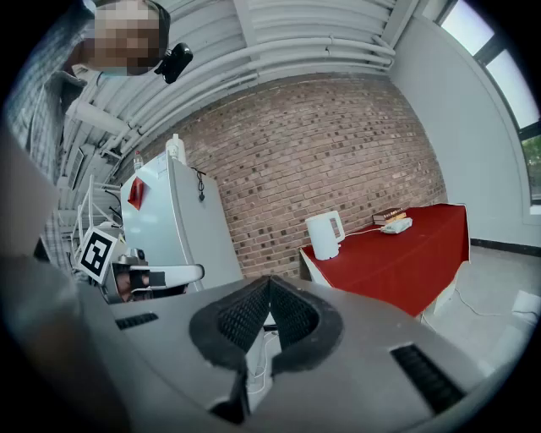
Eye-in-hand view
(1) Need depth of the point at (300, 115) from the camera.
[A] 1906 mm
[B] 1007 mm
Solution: B
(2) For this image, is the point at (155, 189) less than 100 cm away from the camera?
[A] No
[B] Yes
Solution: B
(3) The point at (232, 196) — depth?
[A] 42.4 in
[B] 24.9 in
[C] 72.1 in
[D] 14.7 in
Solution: A
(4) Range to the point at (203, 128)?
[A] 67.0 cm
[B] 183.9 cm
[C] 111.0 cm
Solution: C
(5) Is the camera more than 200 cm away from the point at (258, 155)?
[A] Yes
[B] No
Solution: B
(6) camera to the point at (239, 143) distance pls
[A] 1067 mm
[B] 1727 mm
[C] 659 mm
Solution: A
